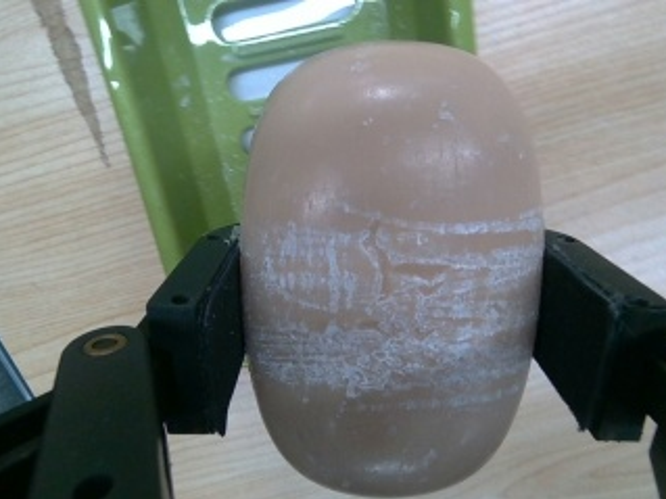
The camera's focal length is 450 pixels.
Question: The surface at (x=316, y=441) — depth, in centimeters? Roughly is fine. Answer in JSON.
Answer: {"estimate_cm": 8}

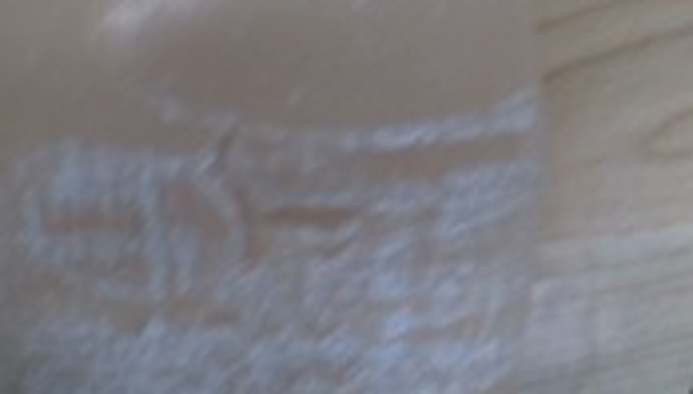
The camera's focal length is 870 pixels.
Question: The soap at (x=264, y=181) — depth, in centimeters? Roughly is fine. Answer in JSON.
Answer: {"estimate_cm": 7}

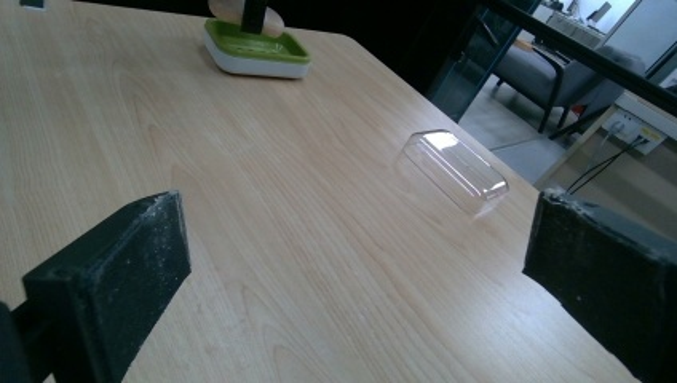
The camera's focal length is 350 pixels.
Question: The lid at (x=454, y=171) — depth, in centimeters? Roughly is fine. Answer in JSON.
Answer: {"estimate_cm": 43}

